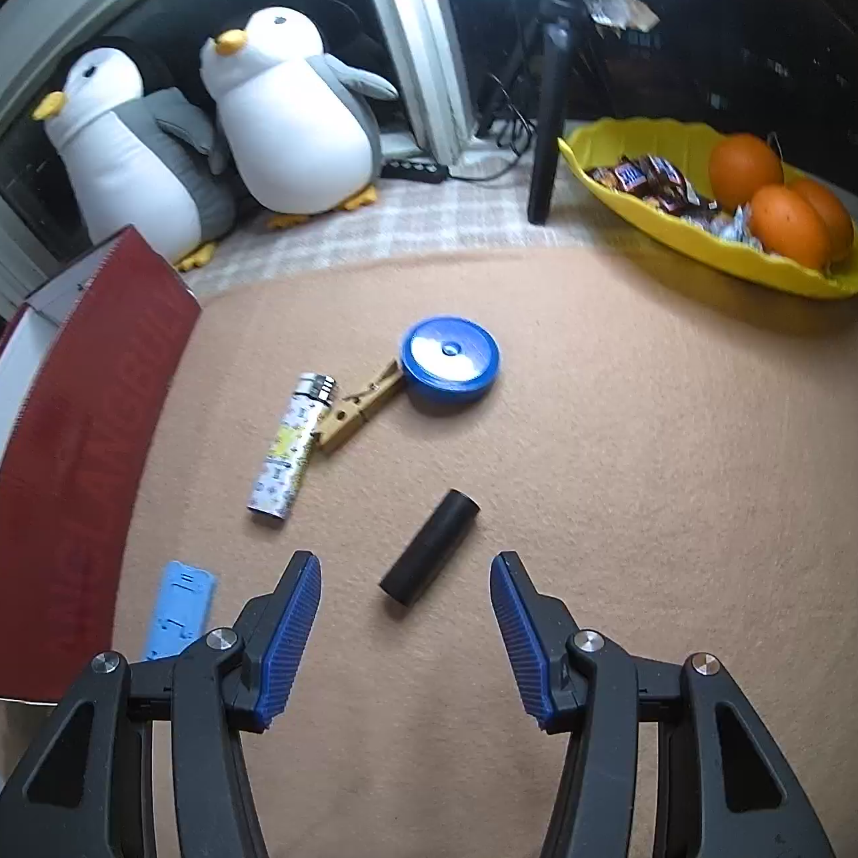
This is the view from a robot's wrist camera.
Q: Of the two sideways gaps around the yellow bowl @ 600,143, is the gap to the left border the larger one?
[A] no [B] yes
A: B
Q: If this photo were flipped top-to-bottom, would the patterned lighter appear to the right or left of the round blue lid?
[A] right [B] left
A: B
Q: Which edge should a side-to-side scan start from, left or right, if the black cylinder @ 415,570 is meant to come ahead of the patterned lighter?
[A] right [B] left
A: A
Q: If objects were handed over in order from the top of the image to the bottom, which of the round blue lid or the black cylinder @ 415,570 would be handed over first?
[A] the round blue lid [B] the black cylinder
A: A
